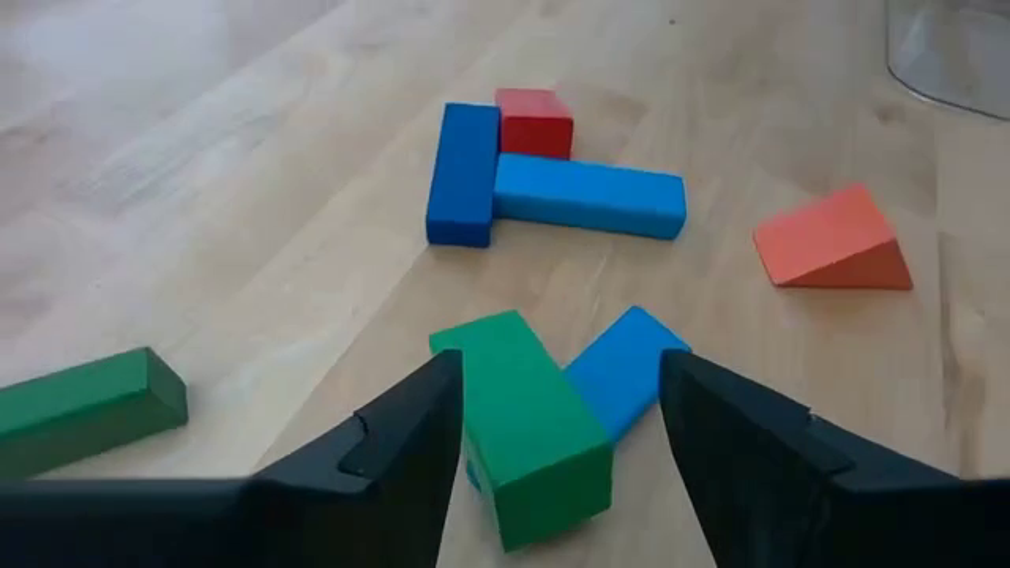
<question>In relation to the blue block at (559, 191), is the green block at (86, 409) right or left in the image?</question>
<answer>left</answer>
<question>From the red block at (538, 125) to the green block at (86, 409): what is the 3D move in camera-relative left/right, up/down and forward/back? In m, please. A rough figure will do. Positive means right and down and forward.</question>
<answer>(-0.12, 0.10, -0.08)</answer>
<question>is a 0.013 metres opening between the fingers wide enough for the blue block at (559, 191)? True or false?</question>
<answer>False</answer>
